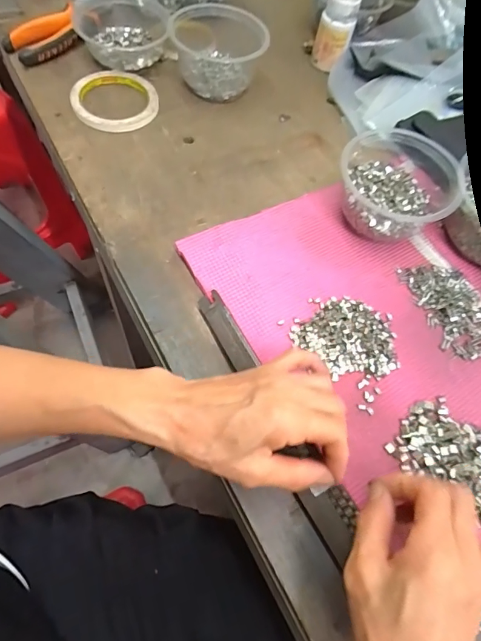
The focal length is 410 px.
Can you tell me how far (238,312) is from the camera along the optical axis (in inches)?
14.44

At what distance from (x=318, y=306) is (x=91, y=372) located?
0.668 feet

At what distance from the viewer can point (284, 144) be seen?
1.595ft

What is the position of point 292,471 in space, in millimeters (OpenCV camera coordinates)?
(34, 98, 267)

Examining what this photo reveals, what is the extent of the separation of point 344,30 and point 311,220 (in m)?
0.28

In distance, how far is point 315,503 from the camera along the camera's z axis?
0.29 metres

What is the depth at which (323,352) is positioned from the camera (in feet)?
1.16

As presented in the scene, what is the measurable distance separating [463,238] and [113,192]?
360 mm

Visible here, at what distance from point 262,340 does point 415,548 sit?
0.617ft

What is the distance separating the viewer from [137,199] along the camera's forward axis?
432 millimetres

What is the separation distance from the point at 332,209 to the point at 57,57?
38.8 centimetres

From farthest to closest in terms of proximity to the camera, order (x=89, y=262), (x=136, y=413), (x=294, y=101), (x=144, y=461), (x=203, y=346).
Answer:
(x=89, y=262) > (x=144, y=461) > (x=294, y=101) > (x=203, y=346) > (x=136, y=413)

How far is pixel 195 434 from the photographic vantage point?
25.5 cm

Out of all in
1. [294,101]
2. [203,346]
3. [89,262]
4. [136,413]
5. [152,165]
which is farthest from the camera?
[89,262]

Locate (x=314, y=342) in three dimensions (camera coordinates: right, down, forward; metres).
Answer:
(0.064, 0.019, 0.355)

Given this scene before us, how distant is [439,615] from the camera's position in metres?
0.20

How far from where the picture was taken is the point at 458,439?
32.5cm

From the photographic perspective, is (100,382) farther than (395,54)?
No

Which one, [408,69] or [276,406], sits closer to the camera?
[276,406]

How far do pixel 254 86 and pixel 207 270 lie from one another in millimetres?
291

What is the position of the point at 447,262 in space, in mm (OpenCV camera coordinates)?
(213, -59, 420)

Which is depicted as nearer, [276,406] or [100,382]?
[276,406]

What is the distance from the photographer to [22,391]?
0.27 meters
